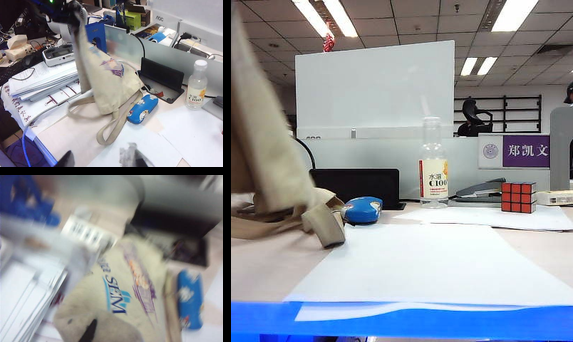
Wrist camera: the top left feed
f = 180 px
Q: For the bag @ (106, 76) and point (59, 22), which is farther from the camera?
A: Looks like the bag @ (106, 76).
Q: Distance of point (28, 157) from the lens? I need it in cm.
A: Roughly 130.3 centimeters from the viewpoint.
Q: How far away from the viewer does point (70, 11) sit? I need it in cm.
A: Roughly 54.0 centimeters from the viewpoint.
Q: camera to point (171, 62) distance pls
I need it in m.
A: Looks like 0.823 meters.
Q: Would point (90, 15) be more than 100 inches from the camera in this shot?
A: Nope.
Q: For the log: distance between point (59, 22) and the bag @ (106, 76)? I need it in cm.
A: I'd say 25.1 centimeters.
